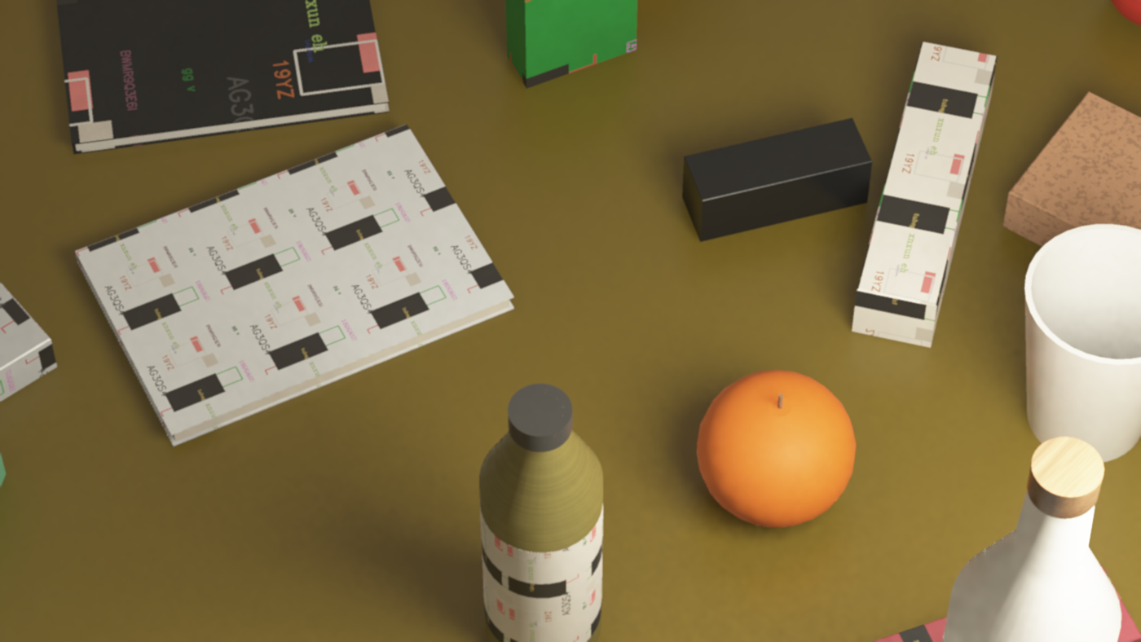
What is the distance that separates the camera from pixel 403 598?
164.0cm

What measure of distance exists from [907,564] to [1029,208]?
0.754 feet

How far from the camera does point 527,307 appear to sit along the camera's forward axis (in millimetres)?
1751

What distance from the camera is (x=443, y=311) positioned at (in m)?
1.736

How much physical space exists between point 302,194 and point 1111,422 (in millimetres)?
467

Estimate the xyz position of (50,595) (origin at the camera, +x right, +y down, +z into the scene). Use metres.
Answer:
(-0.268, 0.142, 1.641)

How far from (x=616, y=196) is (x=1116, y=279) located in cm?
29.4

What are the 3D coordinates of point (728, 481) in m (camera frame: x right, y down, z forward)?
(0.080, 0.082, 1.623)

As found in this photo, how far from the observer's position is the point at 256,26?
1.861 meters

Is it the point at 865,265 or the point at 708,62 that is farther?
the point at 708,62

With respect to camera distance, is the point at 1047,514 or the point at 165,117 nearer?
the point at 1047,514

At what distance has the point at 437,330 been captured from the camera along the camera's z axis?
5.690ft

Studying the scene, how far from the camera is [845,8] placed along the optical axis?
1.882 meters

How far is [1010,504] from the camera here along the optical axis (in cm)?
167.4

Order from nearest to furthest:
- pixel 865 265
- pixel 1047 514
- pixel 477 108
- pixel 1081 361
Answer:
pixel 1047 514 → pixel 1081 361 → pixel 865 265 → pixel 477 108

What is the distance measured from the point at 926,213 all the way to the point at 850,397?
0.112 metres

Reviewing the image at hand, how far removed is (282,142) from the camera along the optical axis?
182.1 cm
